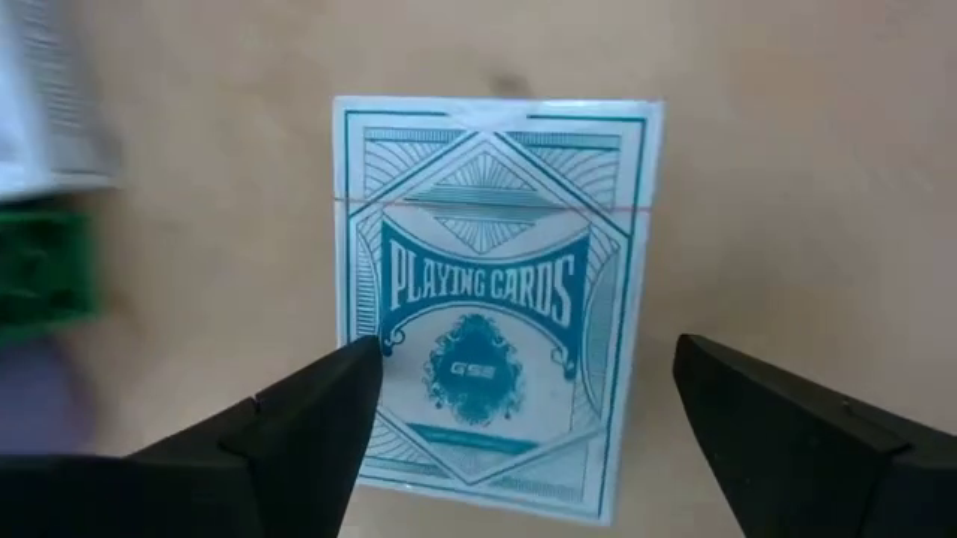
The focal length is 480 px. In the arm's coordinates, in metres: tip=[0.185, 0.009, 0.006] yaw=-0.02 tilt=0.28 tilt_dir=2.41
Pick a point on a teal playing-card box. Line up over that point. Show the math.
Teal playing-card box: pixel (494, 284)
Spot straight below the gripper: (527, 353)
Offset right in the image ≈ -0.006 m
Offset up in the image ≈ 0.017 m
Image right, in the arm's axes = (cos(yaw), sin(yaw)) = (cos(-0.02), sin(-0.02)) = (1.000, -0.020)
Image up, in the arm's axes = (-sin(yaw), cos(yaw)) = (0.020, 1.000)
Move = offset right · image right + offset up · image up = -0.006 · (1.000, -0.020) + 0.017 · (0.020, 1.000) = (-0.006, 0.017) m
Goal = tip + move = (0.185, 0.009) + (-0.006, 0.017) = (0.179, 0.026) m
Distance to move = √((-0.006)² + 0.017²) = 0.018 m
Lined up to begin with (within 0.02 m)? 0.018 < 0.02, so yes
